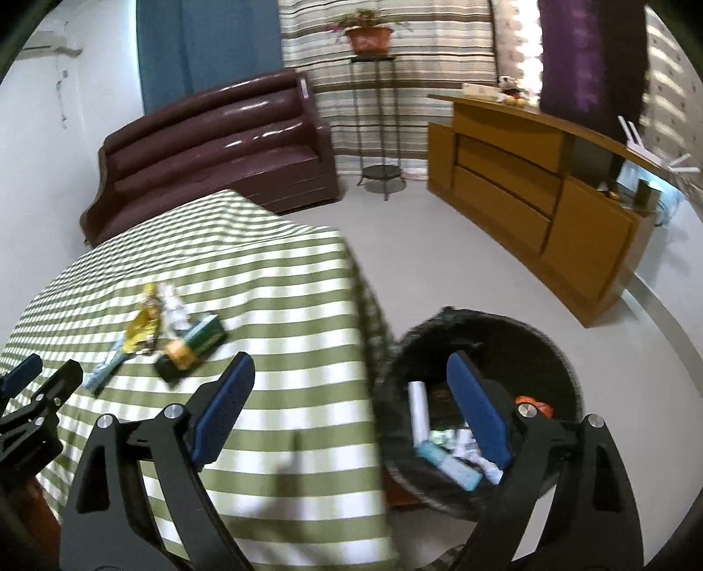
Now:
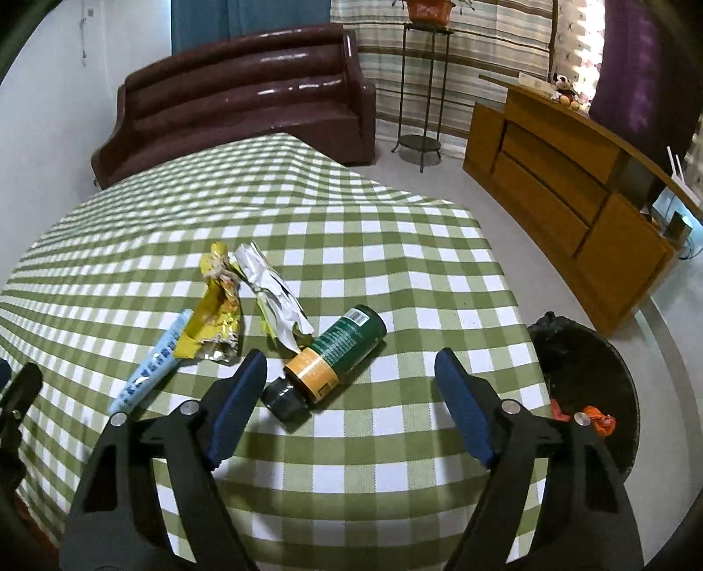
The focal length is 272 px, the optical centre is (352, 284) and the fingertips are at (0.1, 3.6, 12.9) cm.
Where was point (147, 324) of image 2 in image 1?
[112, 339]
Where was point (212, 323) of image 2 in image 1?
[142, 332]
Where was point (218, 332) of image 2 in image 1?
[144, 336]
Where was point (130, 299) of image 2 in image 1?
[104, 326]
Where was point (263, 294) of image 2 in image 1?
[166, 311]
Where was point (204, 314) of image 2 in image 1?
[136, 326]
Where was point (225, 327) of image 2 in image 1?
[147, 333]
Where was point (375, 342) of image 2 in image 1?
[220, 334]
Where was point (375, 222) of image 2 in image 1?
[251, 255]
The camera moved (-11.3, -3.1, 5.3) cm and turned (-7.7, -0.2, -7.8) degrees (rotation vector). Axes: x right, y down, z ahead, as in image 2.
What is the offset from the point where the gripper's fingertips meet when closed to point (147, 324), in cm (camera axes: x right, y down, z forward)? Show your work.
Match in image 1: (112, 339)
Lens distortion: large, but it mostly cancels out here
Corrected for the turn = (112, 339) rotated by (7.7, 0.2, 7.8) degrees = (113, 269)
Parallax in y = 269 - 324 = -55 px
Pixels from centre = 269 - 284 = -15 px
Depth = (focal length * move down - pixels from centre * move ahead) / parallax = (272 * (-3.1) - (-15) * 5.3) / (-55) = (-843.2 - (-79.5)) / (-55) = -763.7 / (-55) = 13.9 cm
Right of the camera ~ -13.4 cm
Down from the camera ~ 2.6 cm
From the fingertips = (right, down, depth) - fingertips = (-13.4, 2.6, 13.9) - (0.1, 3.6, 12.9) = (-13.5, -1.0, 1.0) cm
Between the fingers? no
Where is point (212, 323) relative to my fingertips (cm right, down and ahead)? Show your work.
Match in image 1: (142, 332)
Lens distortion: too large to triangulate
Estimated depth ~ 13.9 cm
Right of the camera ~ -8.0 cm
Down from the camera ~ 2.2 cm
From the fingertips = (right, down, depth) - fingertips = (-8.0, 2.2, 13.9) - (0.1, 3.6, 12.9) = (-8.1, -1.4, 1.0) cm
Between the fingers? no
